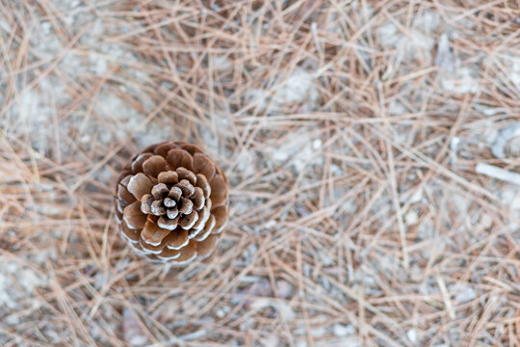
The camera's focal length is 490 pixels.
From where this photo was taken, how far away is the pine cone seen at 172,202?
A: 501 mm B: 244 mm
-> B
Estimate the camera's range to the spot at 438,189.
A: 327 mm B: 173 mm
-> A
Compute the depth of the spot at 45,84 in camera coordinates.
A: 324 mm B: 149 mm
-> A
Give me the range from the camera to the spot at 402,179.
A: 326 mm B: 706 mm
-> A
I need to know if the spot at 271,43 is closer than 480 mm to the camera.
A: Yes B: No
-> A
